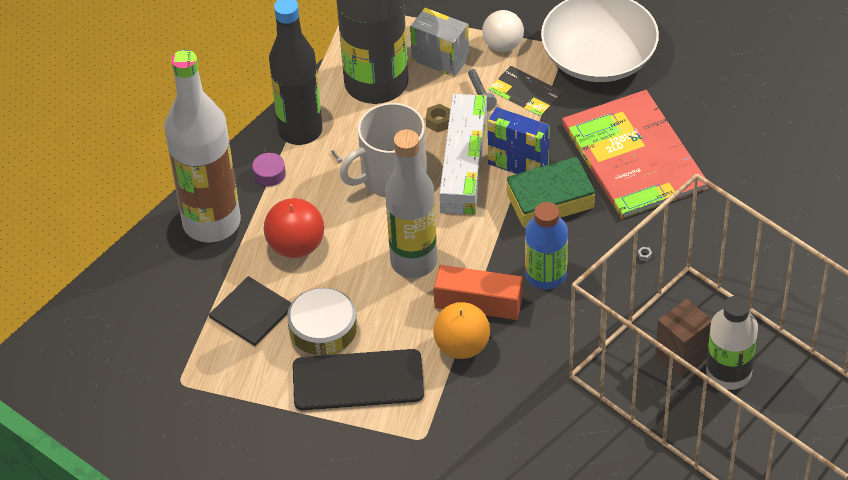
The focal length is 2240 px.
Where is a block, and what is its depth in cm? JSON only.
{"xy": [684, 335], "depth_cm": 267.9}
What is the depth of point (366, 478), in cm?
265.1
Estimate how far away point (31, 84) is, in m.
4.04
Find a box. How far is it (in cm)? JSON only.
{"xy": [463, 154], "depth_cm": 291.2}
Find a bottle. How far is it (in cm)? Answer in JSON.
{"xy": [200, 157], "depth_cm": 275.8}
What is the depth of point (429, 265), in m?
2.83
